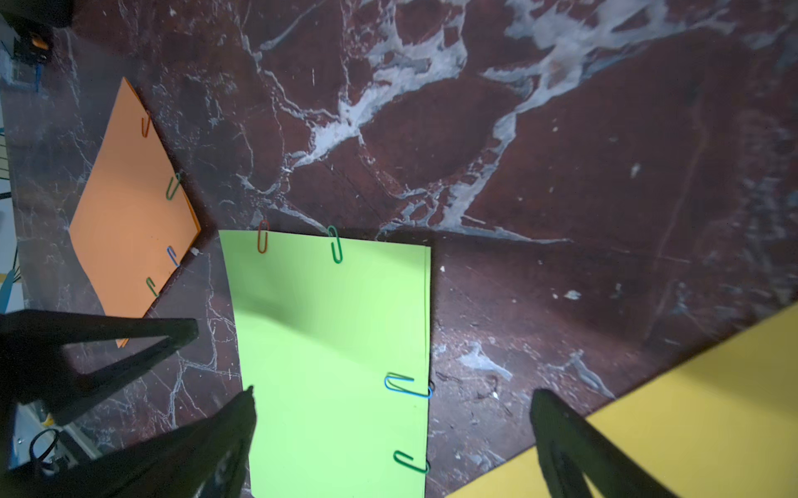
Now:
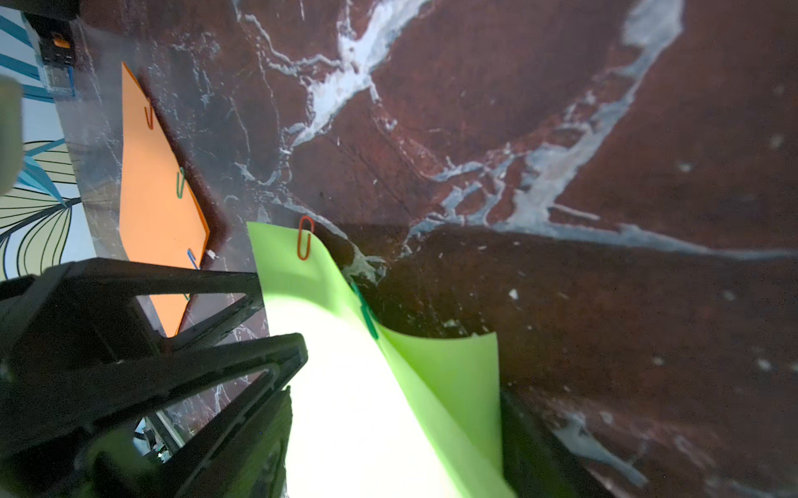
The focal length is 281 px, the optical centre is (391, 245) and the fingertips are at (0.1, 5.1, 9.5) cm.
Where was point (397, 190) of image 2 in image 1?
[372, 203]
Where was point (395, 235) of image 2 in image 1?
[369, 233]
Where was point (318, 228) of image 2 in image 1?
[308, 227]
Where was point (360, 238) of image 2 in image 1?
[342, 234]
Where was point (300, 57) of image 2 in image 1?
[308, 108]
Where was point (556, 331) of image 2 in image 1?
[465, 290]
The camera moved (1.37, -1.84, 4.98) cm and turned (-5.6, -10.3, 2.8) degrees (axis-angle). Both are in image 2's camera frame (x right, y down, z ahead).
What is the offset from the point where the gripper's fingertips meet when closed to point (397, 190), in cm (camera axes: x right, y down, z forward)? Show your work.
Match in image 1: (372, 203)
Lens distortion: small
Corrected for the turn = (372, 203) rotated by (5.6, 10.3, -2.8) degrees = (420, 174)
Disparity in x = 420 - 397 = 23 px
Pixels from centre = 420 - 391 = 29 px
Depth = (focal length * move right - pixels from centre * move ahead) / disparity = (281 * 1.37 - 29 * 4.98) / 23 = (384.97 - 144.42) / 23 = 240.55 / 23 = 10.5 cm
Right of the camera: about 0.2 cm
Down from the camera: about -1.9 cm
From the fingertips = (right, down, depth) - fingertips = (0.2, -1.9, 10.5) - (0.1, 5.1, 9.5) = (0.1, -7.0, 1.0) cm
Would closing now pinch that exact spot? no
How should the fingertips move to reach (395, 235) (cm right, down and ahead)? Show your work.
Match in image 1: (369, 233)
Lens distortion: small
Corrected for the turn = (369, 233) rotated by (5.6, 10.3, -2.8) degrees = (418, 205)
Disparity in y = 205 - 235 = -30 px
Pixels from centre = 205 - 245 = -40 px
Depth = (focal length * move down - pixels from centre * move ahead) / disparity = (281 * (-1.84) - (-40) * 4.98) / (-30) = (-517.04 - (-199.2)) / (-30) = -317.84 / (-30) = 10.6 cm
Right of the camera = (x - centre x) * depth / focal length = (395 - 391) * 10.6 / 281 = 0.2 cm
Down from the camera = (y - centre y) * depth / focal length = (235 - 245) * 10.6 / 281 = -0.4 cm
From the fingertips = (right, down, depth) - fingertips = (0.2, -0.4, 10.6) - (0.1, 5.1, 9.5) = (0.1, -5.5, 1.1) cm
Would closing now pinch that exact spot? no
